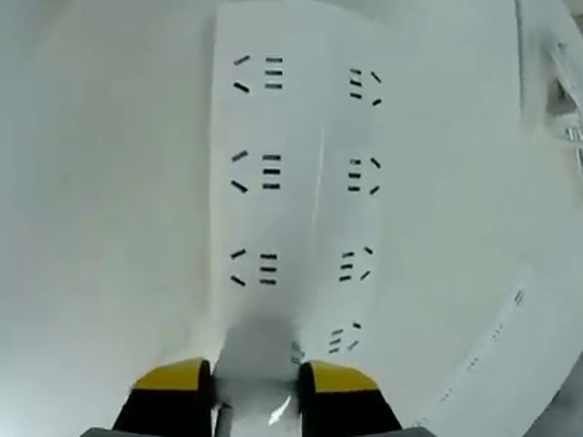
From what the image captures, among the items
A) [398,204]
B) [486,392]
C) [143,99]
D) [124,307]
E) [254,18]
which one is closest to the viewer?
[254,18]

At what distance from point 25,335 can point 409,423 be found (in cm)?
36.9

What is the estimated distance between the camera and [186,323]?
170 mm

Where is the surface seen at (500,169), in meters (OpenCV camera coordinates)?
(0.177, -0.043, 0.204)

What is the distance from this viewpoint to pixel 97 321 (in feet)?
0.512

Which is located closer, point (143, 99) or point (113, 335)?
point (143, 99)

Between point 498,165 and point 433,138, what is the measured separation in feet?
0.257

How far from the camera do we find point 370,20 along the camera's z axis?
15.7 centimetres

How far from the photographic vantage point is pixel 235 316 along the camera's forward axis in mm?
149

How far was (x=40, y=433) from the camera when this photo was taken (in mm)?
161

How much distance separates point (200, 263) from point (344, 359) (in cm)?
12.6

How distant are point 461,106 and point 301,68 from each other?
0.134 m

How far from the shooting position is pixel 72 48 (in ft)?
0.391

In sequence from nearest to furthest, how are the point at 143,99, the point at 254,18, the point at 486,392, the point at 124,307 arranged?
the point at 254,18 → the point at 143,99 → the point at 124,307 → the point at 486,392

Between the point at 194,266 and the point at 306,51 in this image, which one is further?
the point at 194,266

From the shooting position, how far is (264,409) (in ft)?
0.309

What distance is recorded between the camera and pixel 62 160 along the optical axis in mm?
133

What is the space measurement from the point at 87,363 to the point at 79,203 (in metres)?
0.119

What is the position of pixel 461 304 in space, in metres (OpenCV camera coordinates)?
(0.148, 0.070, 0.220)

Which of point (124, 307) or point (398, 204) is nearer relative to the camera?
point (124, 307)

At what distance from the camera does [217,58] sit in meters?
0.123

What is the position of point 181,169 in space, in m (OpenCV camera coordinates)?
(-0.058, -0.027, 0.151)

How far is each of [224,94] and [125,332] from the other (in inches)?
6.12
